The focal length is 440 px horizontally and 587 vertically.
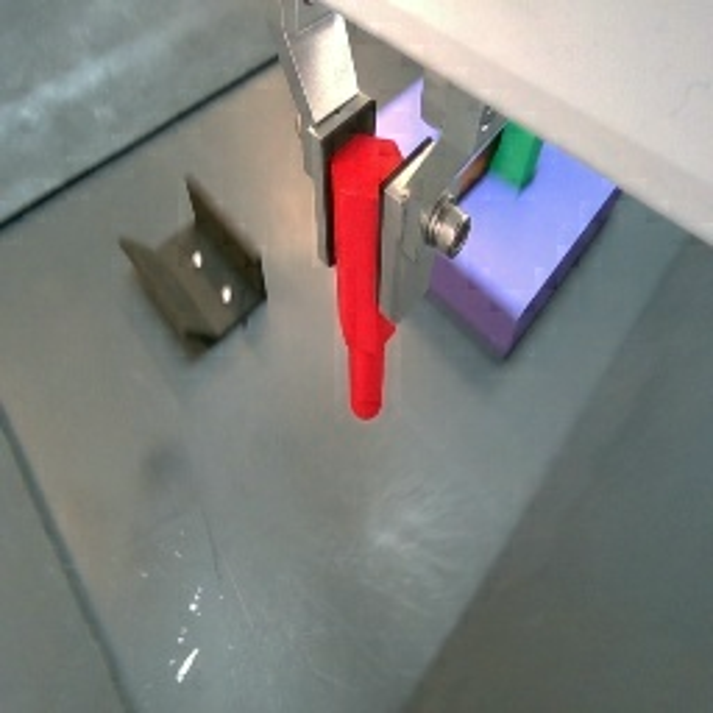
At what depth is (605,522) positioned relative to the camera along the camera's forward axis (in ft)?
0.930

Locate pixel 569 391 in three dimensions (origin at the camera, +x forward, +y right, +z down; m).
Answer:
(0.390, 0.199, 0.024)

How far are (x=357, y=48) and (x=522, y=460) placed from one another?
20.37 inches

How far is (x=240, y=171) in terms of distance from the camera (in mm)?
523

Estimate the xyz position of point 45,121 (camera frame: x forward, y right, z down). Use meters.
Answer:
(0.496, -0.349, -0.203)

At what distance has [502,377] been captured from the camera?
396mm

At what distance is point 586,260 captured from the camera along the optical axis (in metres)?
0.461

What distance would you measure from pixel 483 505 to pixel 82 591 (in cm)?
30.6

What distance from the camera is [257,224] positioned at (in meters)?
0.483

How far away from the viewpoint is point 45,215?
490mm

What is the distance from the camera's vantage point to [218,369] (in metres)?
0.399

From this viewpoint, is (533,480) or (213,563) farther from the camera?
(533,480)

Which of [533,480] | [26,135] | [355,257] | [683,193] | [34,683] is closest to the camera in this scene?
[683,193]

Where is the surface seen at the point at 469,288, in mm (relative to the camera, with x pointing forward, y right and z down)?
(391, 109, -46)

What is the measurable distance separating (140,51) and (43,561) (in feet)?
1.520

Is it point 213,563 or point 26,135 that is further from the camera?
point 26,135

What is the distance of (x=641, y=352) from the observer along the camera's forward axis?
1.267ft

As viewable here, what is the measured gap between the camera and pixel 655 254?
46.5 centimetres

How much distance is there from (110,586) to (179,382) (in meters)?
0.135

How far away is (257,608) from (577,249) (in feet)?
1.256

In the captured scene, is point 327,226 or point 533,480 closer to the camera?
point 327,226

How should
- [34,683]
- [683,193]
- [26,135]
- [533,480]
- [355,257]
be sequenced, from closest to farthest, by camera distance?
1. [683,193]
2. [355,257]
3. [34,683]
4. [533,480]
5. [26,135]

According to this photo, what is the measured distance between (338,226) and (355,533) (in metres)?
0.239
